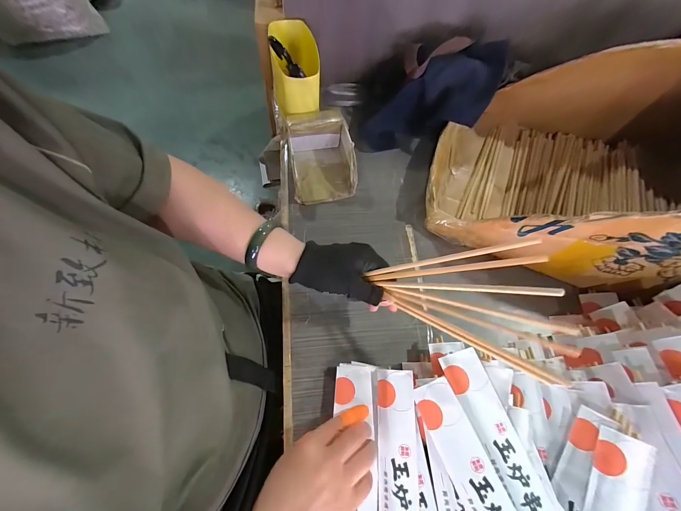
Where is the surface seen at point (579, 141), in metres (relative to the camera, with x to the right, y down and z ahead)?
(0.459, -0.219, 0.558)

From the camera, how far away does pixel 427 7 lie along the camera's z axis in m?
0.548

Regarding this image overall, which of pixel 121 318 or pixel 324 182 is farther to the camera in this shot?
pixel 324 182

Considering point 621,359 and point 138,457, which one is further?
point 621,359

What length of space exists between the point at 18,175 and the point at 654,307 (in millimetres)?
656

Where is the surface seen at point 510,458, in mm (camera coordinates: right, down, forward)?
(174, 207, 297)

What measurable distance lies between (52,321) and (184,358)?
0.302 ft

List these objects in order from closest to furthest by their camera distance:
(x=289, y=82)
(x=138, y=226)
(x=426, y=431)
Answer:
(x=138, y=226) < (x=426, y=431) < (x=289, y=82)

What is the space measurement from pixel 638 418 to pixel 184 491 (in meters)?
0.460

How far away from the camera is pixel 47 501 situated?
0.158m

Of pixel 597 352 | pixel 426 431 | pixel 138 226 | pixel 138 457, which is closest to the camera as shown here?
pixel 138 457

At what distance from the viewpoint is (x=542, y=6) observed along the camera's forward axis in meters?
0.508

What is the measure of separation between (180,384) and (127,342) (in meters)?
0.060

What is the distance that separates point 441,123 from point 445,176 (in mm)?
99

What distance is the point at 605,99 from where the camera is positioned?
492mm

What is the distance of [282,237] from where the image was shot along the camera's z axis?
344 millimetres

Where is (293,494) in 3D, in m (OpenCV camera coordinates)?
(-0.042, 0.216, 0.262)

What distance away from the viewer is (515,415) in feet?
1.058

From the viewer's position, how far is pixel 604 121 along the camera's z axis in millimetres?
528

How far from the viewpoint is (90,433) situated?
7.08 inches

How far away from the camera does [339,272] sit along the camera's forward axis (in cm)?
33.8

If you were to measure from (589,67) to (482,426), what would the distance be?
1.839ft

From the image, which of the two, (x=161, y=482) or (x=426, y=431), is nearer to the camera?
(x=161, y=482)
